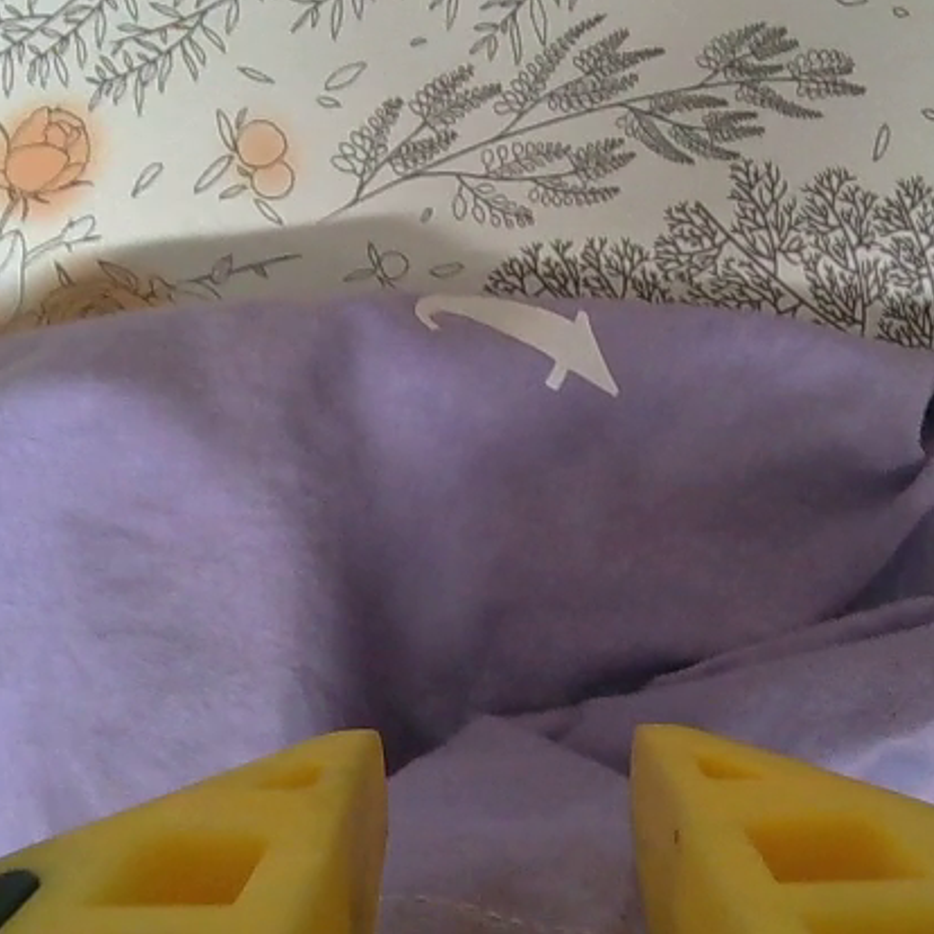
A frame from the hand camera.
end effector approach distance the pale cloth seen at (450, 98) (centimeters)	12
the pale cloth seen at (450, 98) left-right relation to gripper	left
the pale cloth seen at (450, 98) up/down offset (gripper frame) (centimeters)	up by 6
